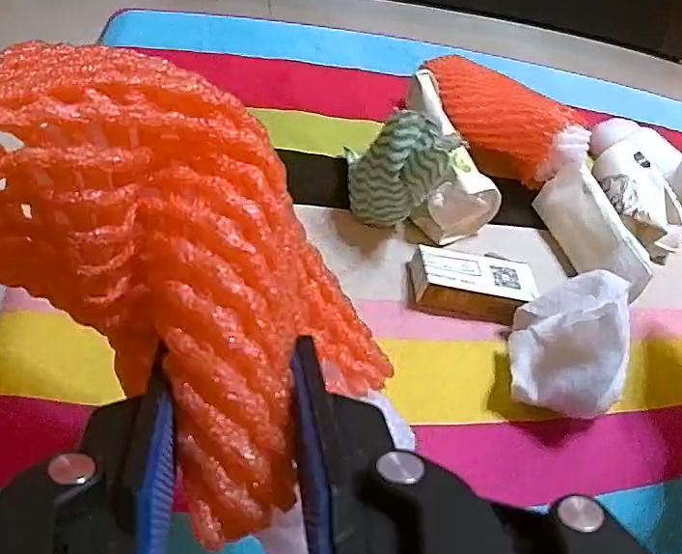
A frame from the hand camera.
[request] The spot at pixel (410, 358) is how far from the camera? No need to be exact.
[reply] 11 inches
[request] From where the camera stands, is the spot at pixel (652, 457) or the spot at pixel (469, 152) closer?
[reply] the spot at pixel (652, 457)
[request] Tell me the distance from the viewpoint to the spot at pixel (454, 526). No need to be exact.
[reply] 3 inches
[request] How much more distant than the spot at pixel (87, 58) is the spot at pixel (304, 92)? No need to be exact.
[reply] 11 inches
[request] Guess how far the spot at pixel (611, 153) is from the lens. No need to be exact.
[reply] 14 inches
